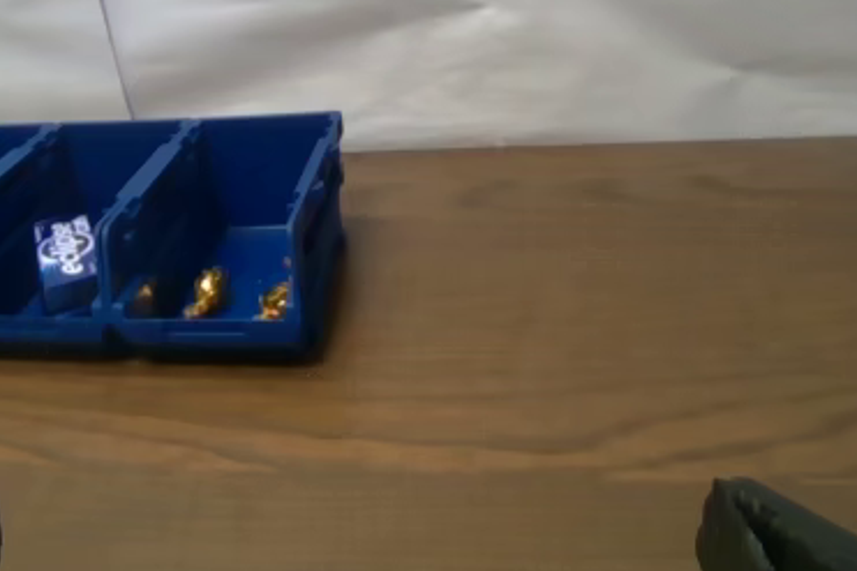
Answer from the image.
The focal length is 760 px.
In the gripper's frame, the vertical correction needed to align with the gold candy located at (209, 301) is 15.8 centimeters down.
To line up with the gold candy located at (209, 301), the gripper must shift left.
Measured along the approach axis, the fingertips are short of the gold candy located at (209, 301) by 29.0 centimeters.
